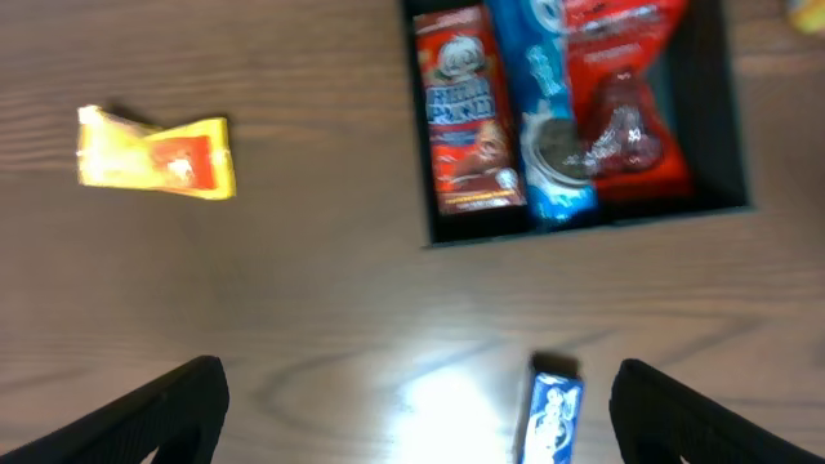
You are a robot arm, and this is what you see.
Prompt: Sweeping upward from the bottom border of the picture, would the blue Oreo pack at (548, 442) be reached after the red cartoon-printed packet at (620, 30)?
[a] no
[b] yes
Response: [a] no

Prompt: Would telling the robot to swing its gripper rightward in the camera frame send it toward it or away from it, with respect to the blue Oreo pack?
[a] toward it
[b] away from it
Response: [a] toward it

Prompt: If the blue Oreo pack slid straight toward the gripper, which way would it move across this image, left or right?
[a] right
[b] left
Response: [b] left

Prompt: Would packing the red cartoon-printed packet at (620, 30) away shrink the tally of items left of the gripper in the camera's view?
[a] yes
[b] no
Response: [b] no

